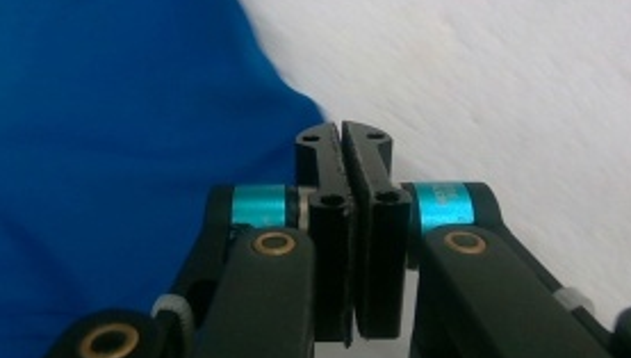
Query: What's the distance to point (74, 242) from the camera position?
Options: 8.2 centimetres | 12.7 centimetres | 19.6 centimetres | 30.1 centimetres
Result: 12.7 centimetres
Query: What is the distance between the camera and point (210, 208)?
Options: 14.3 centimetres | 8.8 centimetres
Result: 8.8 centimetres
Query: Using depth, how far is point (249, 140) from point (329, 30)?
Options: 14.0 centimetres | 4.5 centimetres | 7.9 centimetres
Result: 4.5 centimetres
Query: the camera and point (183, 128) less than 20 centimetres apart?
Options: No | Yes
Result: Yes
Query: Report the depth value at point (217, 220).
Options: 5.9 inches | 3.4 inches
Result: 3.4 inches
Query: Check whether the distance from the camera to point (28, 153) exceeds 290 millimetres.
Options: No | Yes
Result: No
